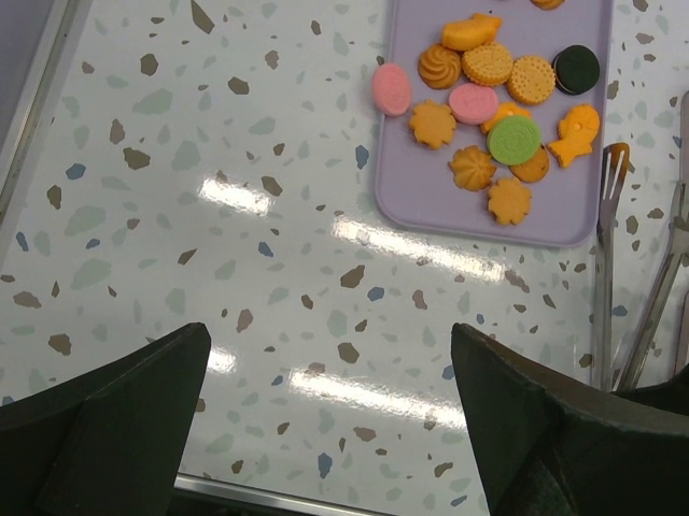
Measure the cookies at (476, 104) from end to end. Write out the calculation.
Actual span: about 4.5 cm
Edges: (448, 104), (498, 104)
Apparent span = 498 - 448 = 50 px
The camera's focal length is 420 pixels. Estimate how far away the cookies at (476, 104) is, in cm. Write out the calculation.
Depth = focal length * actual span / apparent span = 420 * 4.5 / 50 = 37.8 cm
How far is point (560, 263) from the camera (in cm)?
40.6
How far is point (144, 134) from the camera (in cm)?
34.9
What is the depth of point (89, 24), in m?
0.346
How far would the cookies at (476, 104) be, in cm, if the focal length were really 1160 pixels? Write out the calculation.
Depth = focal length * actual span / apparent span = 1160 * 4.5 / 50 = 104.4 cm
